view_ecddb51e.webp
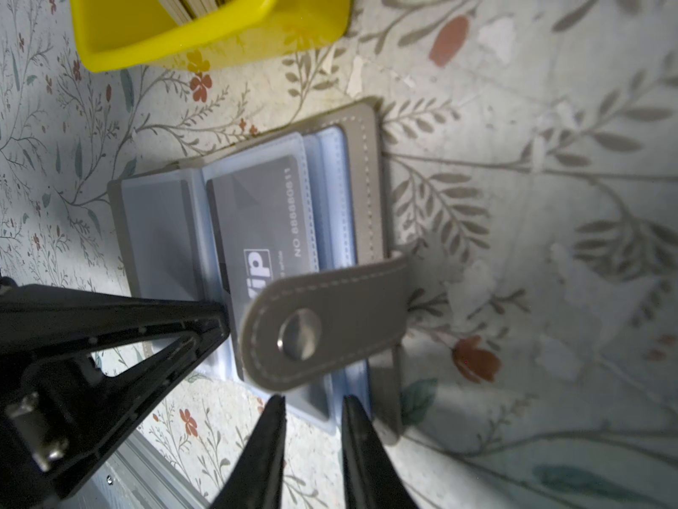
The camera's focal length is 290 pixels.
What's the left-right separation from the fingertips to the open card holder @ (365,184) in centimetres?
1.6 centimeters to the right
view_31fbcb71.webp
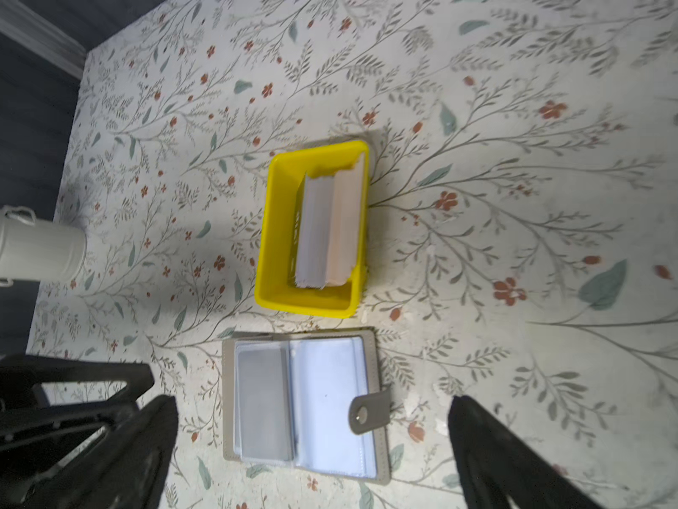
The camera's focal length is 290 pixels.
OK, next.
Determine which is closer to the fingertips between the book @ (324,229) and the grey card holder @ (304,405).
the book
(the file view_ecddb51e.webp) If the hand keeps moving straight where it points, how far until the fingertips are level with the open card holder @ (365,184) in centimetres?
2.1 centimeters
